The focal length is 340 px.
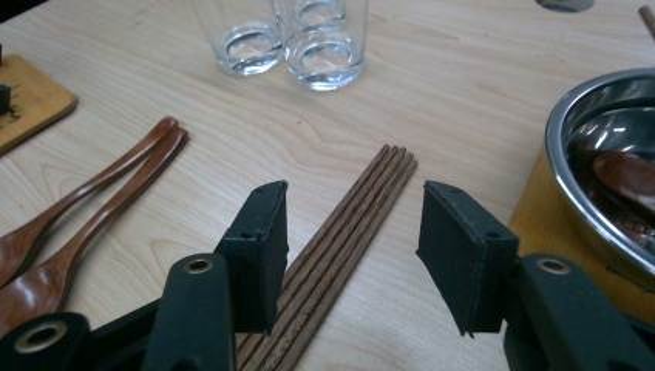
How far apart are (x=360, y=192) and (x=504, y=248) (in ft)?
0.44

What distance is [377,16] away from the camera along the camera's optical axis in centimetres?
32.8

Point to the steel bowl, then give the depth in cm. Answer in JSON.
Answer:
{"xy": [610, 122], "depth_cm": 18.2}

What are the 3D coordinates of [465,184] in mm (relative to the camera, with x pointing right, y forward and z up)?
(85, 204, 0)

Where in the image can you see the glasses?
[325,53]

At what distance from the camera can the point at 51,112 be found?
10.89 inches

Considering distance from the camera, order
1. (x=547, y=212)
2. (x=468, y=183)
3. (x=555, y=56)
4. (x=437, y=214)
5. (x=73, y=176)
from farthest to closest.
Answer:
(x=555, y=56)
(x=73, y=176)
(x=468, y=183)
(x=547, y=212)
(x=437, y=214)

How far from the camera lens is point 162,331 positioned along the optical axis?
0.171 feet

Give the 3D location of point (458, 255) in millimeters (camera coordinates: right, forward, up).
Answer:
(32, 81, -17)

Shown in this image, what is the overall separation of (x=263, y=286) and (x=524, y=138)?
0.21m

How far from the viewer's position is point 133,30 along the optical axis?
0.36m

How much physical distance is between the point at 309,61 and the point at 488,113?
5.33 inches

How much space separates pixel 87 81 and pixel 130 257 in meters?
0.21

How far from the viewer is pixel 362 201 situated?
20.0 centimetres

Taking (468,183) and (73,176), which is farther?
(73,176)

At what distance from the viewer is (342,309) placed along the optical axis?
16.8cm

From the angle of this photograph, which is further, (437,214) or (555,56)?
(555,56)

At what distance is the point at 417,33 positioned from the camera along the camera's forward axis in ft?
1.00

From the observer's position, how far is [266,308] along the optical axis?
7.7 cm
